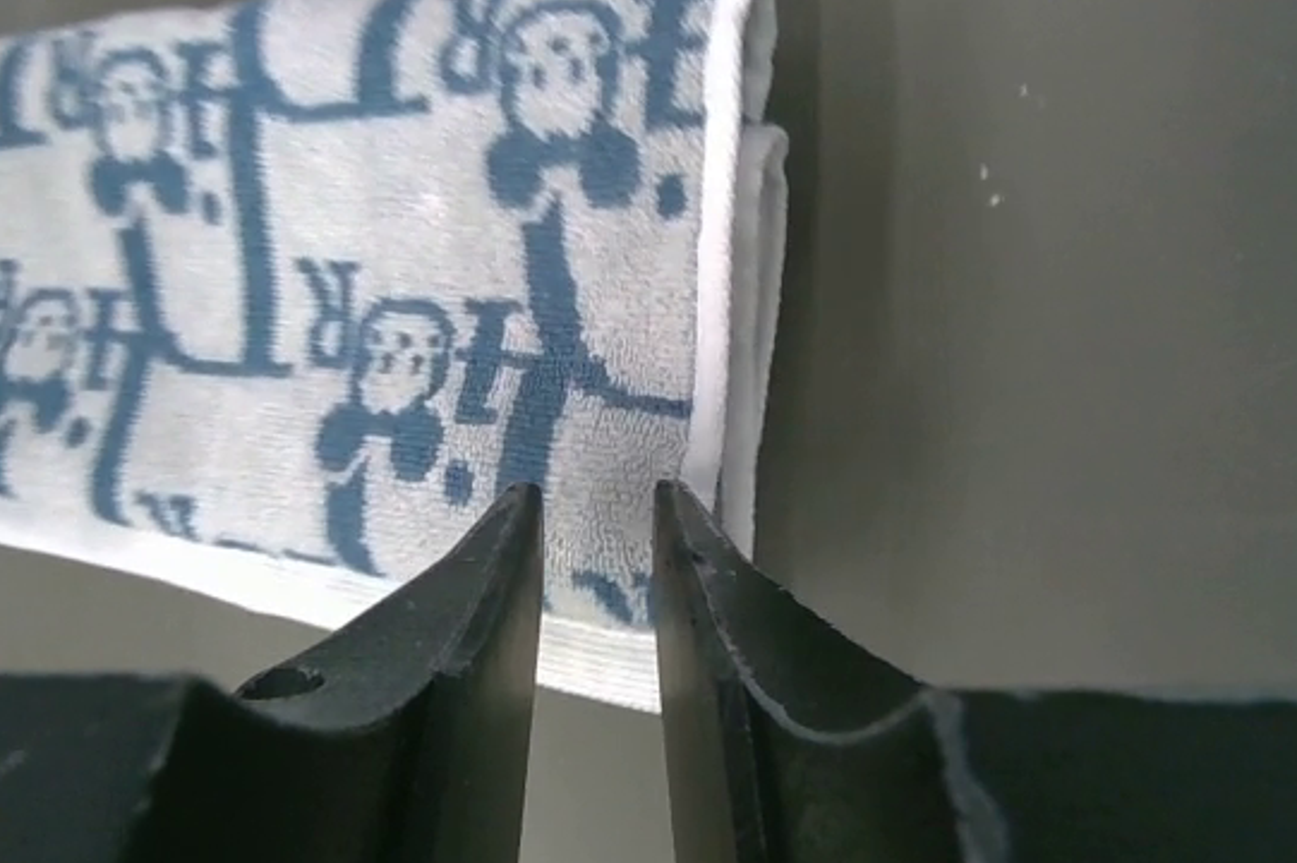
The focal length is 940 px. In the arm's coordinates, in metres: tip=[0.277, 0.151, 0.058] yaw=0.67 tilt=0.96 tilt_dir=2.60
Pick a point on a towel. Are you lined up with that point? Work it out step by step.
Towel: pixel (276, 276)
Going straight down, the gripper lands at: (636, 492)
Error right in the picture ≈ -0.085 m
Error up in the picture ≈ 0.041 m
Picture right, in the arm's axes = (cos(yaw), sin(yaw)) = (cos(0.67), sin(0.67)) = (0.784, 0.621)
Picture up, in the arm's axes = (-sin(yaw), cos(yaw)) = (-0.621, 0.784)
Move = error right * picture right + error up * picture up = -0.085 * (0.784, 0.621) + 0.041 * (-0.621, 0.784) = (-0.092, -0.021) m
Goal = tip + move = (0.277, 0.151) + (-0.092, -0.021) = (0.185, 0.130) m
Distance to move = sqrt((-0.092)^2 + (-0.021)^2) = 0.094 m
Lined up (within 0.02 m)? 0.094 >= 0.02, so no
